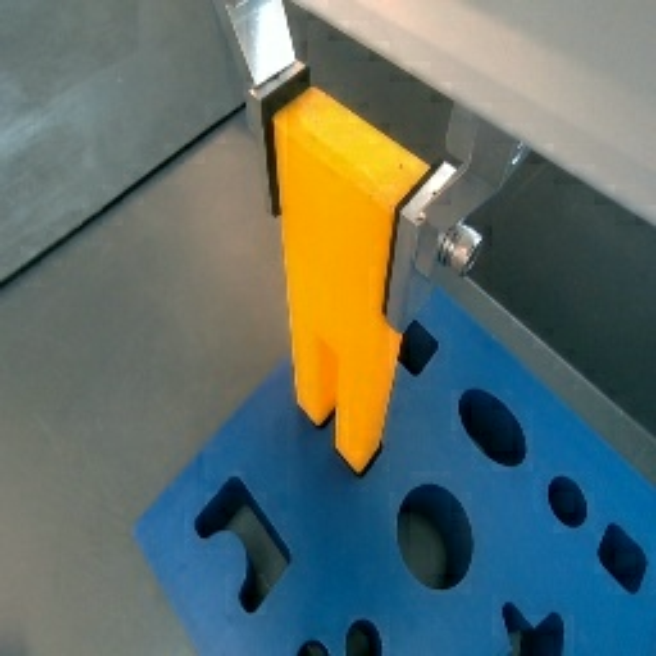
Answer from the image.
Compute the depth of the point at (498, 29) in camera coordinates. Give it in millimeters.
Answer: 67 millimeters
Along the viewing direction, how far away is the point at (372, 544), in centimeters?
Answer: 22.1 centimeters
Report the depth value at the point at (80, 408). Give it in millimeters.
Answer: 300 millimeters
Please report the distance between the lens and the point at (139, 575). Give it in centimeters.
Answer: 25.4 centimeters
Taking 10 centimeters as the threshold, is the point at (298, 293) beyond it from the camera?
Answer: Yes
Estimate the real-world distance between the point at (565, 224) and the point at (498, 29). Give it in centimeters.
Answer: 27.5 centimeters
